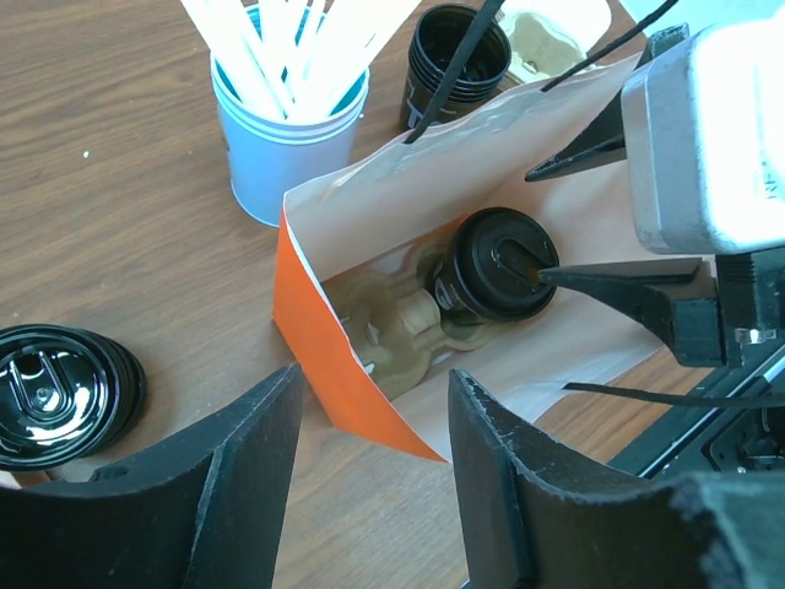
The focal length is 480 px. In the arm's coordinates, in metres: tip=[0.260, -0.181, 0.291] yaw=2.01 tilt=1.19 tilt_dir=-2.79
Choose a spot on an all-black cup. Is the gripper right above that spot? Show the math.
All-black cup: at (483, 281)
Where the gripper would land: (319, 435)
Offset right in the picture ≈ 0.101 m
Offset up in the picture ≈ 0.097 m
Picture right, in the arm's axes = (cos(yaw), sin(yaw)) = (cos(2.01), sin(2.01)) = (-0.425, 0.905)
Picture up, in the arm's axes = (-sin(yaw), cos(yaw)) = (-0.905, -0.425)
Move = offset right × picture right + offset up × picture up = 0.101 × (-0.425, 0.905) + 0.097 × (-0.905, -0.425) = (-0.131, 0.050) m
New position = tip + move = (0.260, -0.181) + (-0.131, 0.050) = (0.129, -0.131) m
Distance to move = √((-0.131)² + 0.050²) = 0.140 m
Lined up (within 0.02 m)? 0.140 ≥ 0.02, so no
